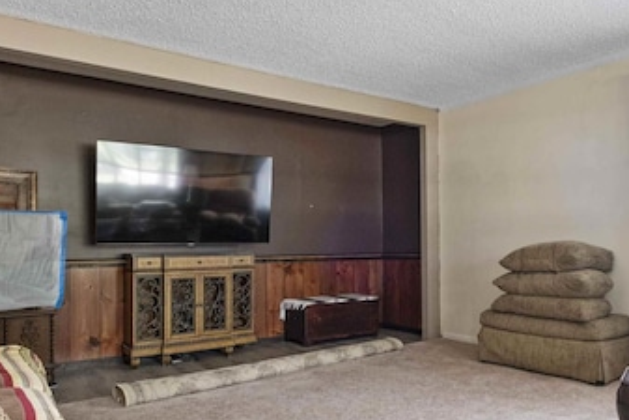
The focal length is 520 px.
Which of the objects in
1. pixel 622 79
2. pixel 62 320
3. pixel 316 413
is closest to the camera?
pixel 316 413

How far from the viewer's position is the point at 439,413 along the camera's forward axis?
2800mm

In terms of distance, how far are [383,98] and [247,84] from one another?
1.36 meters

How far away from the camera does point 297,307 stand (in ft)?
16.2

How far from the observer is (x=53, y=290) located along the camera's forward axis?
3.88m

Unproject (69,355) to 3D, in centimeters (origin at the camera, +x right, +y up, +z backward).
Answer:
(-187, -116, -436)

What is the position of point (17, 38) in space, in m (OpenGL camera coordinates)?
(-1.76, 1.02, -3.62)

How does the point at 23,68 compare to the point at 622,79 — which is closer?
the point at 622,79

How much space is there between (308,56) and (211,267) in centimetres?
190

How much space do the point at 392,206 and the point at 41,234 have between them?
3407 millimetres

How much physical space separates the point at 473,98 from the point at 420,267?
1781 mm

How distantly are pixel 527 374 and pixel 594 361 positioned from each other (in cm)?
51

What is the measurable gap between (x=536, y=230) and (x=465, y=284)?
1001mm

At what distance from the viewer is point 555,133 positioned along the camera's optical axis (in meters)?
4.18

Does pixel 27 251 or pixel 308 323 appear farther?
pixel 308 323

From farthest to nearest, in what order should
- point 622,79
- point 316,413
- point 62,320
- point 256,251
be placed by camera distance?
point 256,251 → point 62,320 → point 622,79 → point 316,413

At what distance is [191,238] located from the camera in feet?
15.6

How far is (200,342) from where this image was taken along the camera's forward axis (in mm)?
4459

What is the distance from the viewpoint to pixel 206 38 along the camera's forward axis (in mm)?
3835

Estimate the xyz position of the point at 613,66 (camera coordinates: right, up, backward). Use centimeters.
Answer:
(228, 110, -377)

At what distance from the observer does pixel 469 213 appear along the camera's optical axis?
499 centimetres

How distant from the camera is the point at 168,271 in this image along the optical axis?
4401 millimetres

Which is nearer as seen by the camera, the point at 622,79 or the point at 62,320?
the point at 622,79
